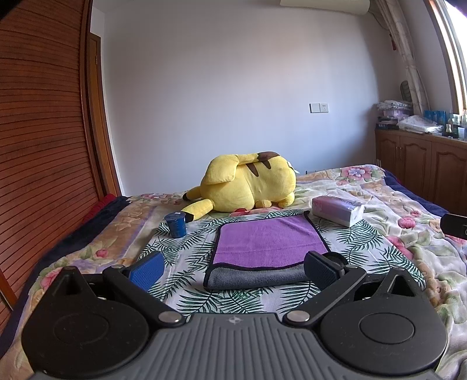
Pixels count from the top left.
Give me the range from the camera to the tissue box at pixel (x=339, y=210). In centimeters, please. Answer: 60.5 centimeters
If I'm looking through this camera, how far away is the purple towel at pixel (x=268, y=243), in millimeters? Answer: 571 millimeters
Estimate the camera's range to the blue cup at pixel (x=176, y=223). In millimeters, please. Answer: 649 millimeters
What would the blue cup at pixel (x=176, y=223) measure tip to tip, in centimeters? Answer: 8.2 centimeters
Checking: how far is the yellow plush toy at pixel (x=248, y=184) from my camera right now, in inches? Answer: 33.8 inches
